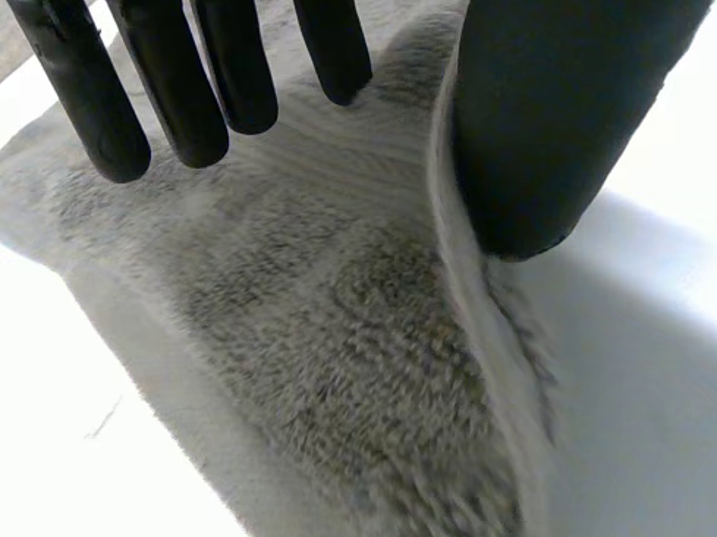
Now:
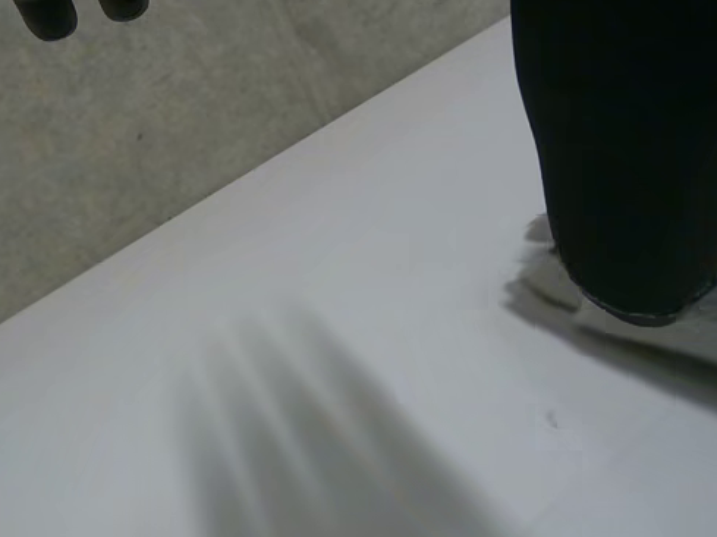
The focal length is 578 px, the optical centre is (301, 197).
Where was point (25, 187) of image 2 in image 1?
out of view
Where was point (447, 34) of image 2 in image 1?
out of view
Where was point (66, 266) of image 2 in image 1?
out of view
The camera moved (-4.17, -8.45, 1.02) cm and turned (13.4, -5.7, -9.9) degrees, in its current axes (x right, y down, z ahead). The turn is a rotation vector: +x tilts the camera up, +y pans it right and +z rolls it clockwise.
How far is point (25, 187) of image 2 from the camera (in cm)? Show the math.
Match in image 1: out of view, so can't triangulate
Depth ≈ 61.8 cm
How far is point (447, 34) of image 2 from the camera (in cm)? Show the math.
Match in image 1: out of view, so can't triangulate
Depth ≈ 76.0 cm
